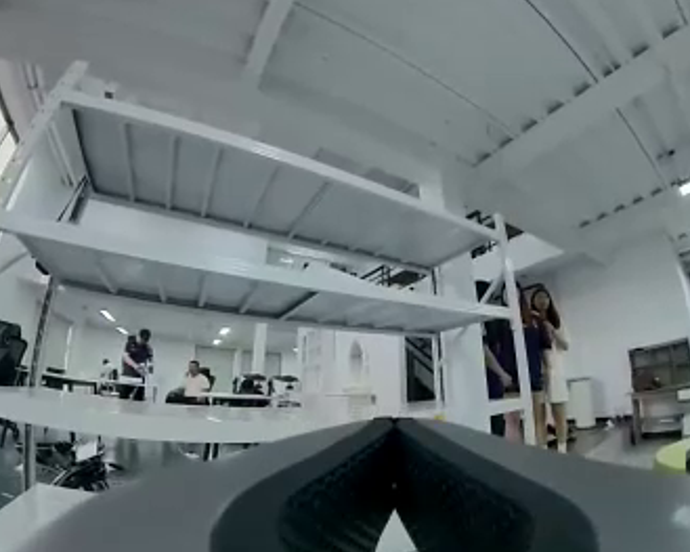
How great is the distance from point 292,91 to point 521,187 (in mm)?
2166

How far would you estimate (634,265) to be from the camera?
335.6cm

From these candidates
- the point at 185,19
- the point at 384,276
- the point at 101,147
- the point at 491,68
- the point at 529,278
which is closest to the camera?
the point at 101,147

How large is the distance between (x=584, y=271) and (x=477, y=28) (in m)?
4.048

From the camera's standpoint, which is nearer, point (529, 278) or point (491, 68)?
point (491, 68)

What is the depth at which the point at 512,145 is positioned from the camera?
2058mm

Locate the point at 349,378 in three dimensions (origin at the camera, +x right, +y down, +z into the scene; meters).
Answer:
(0.039, 1.347, 4.051)

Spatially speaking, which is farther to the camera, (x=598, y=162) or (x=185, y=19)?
(x=598, y=162)

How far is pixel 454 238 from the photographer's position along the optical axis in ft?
4.788

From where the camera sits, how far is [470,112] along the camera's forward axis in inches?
73.58

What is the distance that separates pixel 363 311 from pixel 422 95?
4.779 feet

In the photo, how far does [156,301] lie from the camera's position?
1149 mm

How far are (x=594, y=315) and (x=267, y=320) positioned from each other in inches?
177.41

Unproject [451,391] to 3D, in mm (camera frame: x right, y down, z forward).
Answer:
(575, 639, 1614)

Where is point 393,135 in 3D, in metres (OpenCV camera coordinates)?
(0.310, -0.951, 2.011)

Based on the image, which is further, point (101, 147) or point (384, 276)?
point (384, 276)

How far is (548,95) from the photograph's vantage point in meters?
1.642

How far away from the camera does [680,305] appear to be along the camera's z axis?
2779mm

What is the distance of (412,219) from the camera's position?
1315 millimetres

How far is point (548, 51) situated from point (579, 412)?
409.4 centimetres

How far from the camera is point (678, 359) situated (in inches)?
103.07

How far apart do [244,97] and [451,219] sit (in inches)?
51.32

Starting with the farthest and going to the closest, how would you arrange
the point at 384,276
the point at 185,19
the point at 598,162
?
the point at 384,276
the point at 598,162
the point at 185,19
